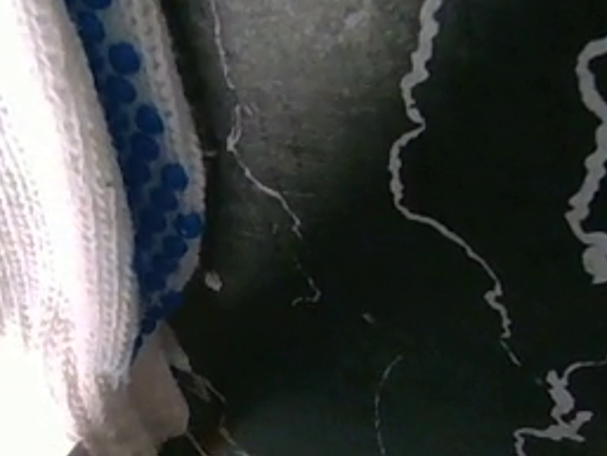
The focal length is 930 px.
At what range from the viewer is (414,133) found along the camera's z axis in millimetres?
85

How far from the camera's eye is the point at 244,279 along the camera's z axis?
11.2 cm

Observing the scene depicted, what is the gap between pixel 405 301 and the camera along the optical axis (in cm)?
10.1

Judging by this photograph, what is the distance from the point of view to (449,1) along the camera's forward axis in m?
0.075

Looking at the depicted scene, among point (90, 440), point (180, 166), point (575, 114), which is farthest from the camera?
point (90, 440)

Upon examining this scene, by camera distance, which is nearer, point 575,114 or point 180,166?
point 575,114

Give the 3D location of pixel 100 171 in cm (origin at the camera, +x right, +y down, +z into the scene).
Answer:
(-2.1, -0.6, 9.4)

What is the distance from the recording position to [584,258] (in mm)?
86

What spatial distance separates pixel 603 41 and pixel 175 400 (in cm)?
8.1

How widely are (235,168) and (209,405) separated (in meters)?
0.052

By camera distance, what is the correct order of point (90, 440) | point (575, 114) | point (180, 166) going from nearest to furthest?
point (575, 114) → point (180, 166) → point (90, 440)

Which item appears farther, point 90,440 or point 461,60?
point 90,440

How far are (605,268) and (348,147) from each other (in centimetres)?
2.5

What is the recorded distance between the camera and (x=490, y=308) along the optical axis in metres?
0.096

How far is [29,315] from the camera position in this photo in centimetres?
11.6

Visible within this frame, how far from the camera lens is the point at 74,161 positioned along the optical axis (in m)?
0.094

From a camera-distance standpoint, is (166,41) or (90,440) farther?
(90,440)

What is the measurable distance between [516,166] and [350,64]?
1.6 centimetres

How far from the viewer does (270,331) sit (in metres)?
0.117

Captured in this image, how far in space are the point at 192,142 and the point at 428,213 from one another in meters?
0.025

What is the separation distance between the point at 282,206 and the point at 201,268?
0.064ft

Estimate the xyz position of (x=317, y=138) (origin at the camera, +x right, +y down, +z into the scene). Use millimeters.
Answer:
(1, -8, 91)

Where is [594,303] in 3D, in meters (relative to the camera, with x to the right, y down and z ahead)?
(0.026, 0.007, 0.089)
